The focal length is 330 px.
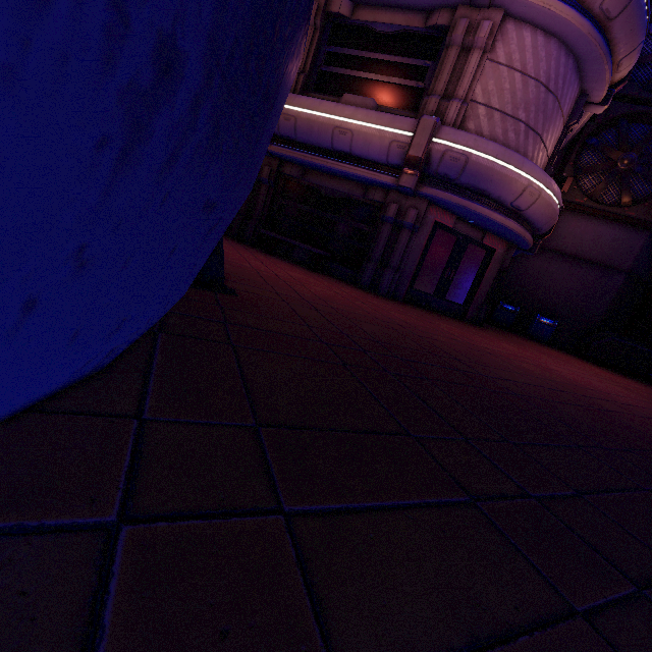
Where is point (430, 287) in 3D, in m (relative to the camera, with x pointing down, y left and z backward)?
(-1.23, -3.37, -10.53)

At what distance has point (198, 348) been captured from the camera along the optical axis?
1.92 metres

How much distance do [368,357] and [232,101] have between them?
7.68 feet

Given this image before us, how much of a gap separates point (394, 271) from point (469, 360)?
5.47 m

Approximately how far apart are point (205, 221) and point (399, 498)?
4.27 feet

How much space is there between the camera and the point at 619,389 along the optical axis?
7500mm

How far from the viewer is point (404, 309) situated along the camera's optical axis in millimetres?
8305

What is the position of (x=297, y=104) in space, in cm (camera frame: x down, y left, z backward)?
(-636, 80, -936)

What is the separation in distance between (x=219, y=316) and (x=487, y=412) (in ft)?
7.57

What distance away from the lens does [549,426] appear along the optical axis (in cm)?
285

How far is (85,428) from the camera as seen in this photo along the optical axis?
1062mm

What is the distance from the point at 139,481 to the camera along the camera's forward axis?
94cm

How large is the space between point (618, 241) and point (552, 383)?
1382 cm

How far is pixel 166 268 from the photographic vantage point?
1.20 metres

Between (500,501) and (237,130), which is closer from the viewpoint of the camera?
(237,130)

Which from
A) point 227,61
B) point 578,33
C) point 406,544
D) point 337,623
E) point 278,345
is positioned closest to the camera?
point 337,623

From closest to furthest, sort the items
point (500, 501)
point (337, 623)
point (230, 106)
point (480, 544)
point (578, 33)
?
point (337, 623), point (230, 106), point (480, 544), point (500, 501), point (578, 33)

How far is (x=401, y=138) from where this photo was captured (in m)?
8.43

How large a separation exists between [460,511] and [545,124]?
1157 cm

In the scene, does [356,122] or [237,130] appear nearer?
[237,130]

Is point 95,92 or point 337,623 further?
point 337,623

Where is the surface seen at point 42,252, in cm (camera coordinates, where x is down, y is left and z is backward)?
(-14, 55, -64)

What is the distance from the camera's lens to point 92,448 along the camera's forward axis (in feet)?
3.27
